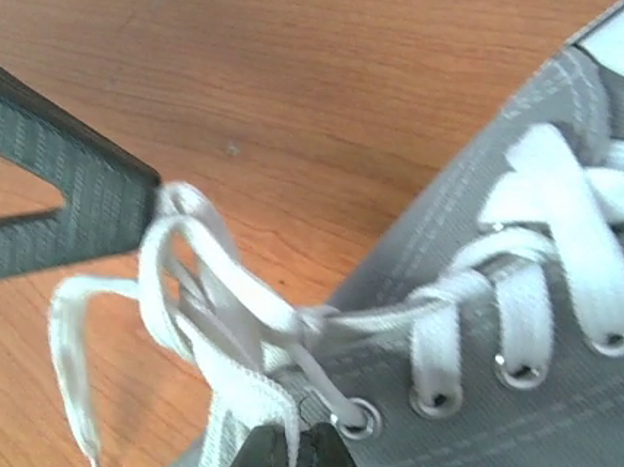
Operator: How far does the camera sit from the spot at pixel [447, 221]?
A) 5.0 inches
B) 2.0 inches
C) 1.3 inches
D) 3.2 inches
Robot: A
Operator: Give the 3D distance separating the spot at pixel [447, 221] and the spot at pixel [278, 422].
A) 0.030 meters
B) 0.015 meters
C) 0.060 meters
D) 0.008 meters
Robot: C
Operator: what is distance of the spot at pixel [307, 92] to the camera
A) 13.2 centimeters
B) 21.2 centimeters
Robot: B
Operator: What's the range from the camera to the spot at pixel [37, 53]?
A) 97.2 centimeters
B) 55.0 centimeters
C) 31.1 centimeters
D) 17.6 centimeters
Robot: C
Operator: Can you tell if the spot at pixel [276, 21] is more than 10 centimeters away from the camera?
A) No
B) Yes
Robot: B
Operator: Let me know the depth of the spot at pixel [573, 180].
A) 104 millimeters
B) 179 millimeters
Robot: A
